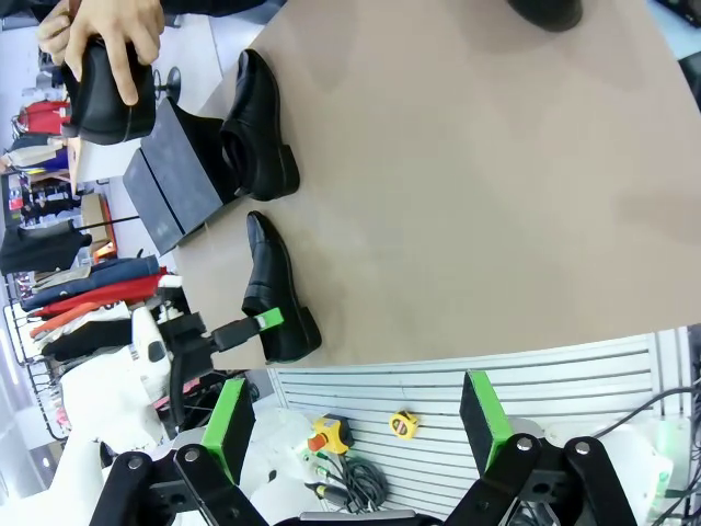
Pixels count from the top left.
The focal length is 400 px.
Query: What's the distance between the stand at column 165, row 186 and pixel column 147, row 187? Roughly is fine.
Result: The distance separating the stand at column 165, row 186 and pixel column 147, row 187 is roughly 11 centimetres.
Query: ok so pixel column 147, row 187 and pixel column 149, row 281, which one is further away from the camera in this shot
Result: Out of pixel column 147, row 187 and pixel column 149, row 281, the one further from the camera is pixel column 149, row 281.
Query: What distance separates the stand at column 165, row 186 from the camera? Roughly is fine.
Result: From where the picture was taken, the stand at column 165, row 186 is about 80 centimetres away.
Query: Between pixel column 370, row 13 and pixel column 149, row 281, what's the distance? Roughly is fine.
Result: The straight-line distance between pixel column 370, row 13 and pixel column 149, row 281 is 174 centimetres.
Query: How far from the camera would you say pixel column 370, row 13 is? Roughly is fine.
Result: From where the picture was taken, pixel column 370, row 13 is about 44 centimetres away.
